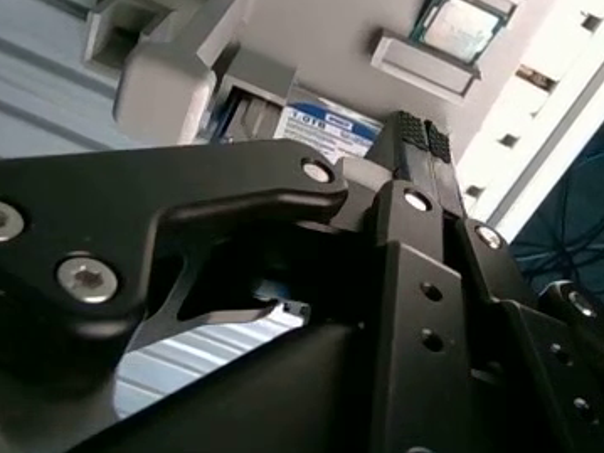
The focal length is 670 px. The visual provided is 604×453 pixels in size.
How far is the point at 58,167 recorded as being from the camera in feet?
0.288

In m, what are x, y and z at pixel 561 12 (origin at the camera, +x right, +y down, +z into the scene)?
(0.135, -0.112, 0.332)

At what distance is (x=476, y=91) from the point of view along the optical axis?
13.86 inches

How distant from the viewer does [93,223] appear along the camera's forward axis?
0.082m

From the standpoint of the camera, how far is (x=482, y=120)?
0.368m

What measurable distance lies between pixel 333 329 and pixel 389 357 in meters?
0.013

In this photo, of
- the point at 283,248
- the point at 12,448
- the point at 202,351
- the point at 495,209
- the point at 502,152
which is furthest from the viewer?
the point at 202,351

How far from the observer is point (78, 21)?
373 mm

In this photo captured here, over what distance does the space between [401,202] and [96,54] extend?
0.873ft

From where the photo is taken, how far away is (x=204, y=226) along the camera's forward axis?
9.6 centimetres

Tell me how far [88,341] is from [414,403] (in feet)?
0.116

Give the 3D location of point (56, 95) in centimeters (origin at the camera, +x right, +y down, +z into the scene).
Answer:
(-14.3, -7.7, 40.2)

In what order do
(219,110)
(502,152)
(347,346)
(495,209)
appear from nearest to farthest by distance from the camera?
(347,346) < (219,110) < (502,152) < (495,209)

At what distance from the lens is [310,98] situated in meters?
0.358

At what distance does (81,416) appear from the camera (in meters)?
0.074

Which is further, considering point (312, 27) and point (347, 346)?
point (312, 27)

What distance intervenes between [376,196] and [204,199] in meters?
0.041

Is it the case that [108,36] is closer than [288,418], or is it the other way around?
[288,418]

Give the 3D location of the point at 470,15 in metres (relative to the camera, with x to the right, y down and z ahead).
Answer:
(0.084, -0.105, 0.322)

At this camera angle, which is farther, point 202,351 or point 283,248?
point 202,351

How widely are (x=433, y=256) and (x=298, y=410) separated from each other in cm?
4.4

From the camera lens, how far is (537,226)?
4.440 ft

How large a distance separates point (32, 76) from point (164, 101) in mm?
203
